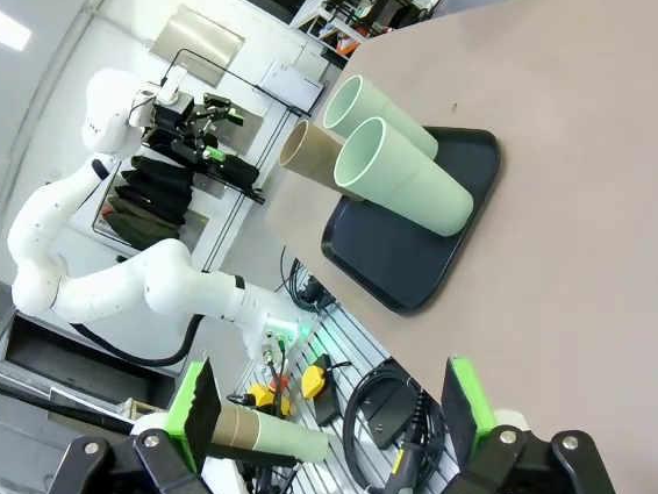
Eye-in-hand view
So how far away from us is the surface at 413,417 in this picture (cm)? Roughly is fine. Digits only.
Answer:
59
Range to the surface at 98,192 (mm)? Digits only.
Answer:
3774
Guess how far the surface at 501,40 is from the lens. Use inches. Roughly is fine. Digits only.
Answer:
23
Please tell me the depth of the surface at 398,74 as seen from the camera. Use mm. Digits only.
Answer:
825
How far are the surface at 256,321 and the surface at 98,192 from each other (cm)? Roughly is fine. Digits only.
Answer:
359
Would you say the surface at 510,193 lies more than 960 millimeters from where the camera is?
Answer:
nope
